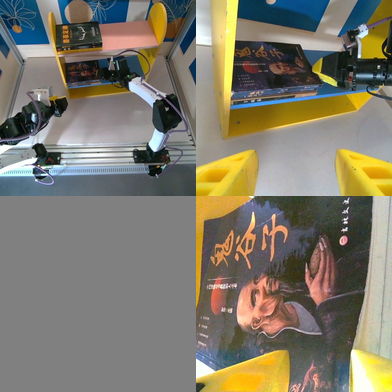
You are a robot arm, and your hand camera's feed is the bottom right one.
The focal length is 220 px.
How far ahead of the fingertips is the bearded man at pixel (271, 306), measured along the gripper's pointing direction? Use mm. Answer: around 46 millimetres
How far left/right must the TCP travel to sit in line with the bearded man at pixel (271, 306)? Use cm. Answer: left by 3.1 centimetres
